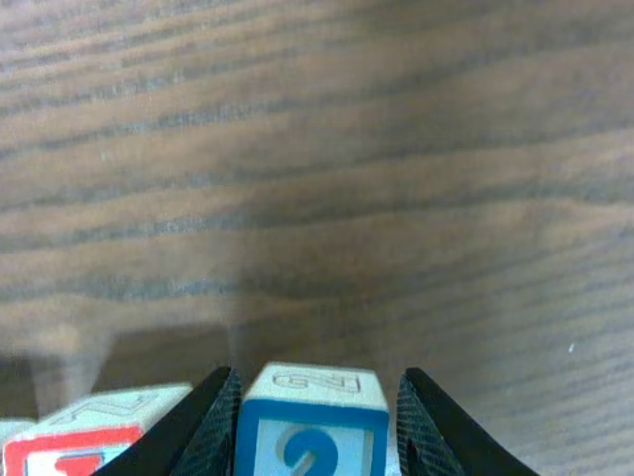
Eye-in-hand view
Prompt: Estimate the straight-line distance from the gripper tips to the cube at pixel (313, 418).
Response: 0.015 meters

